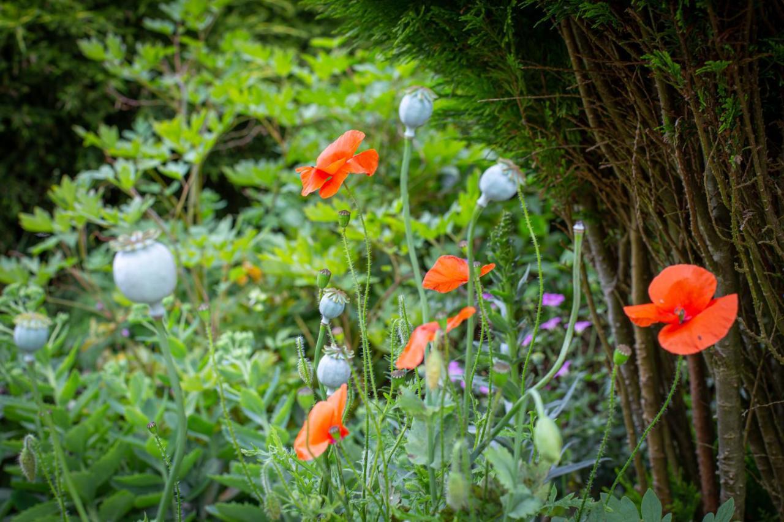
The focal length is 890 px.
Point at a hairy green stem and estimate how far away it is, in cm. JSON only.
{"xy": [226, 415], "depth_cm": 68.1}
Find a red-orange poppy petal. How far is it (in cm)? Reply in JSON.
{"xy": [701, 328], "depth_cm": 59.6}
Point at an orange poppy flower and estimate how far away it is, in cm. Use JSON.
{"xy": [686, 309], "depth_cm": 62.6}
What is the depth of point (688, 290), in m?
0.623
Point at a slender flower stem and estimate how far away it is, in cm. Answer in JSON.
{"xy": [470, 317], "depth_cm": 60.4}
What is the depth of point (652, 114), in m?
0.776
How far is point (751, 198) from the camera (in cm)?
75.1
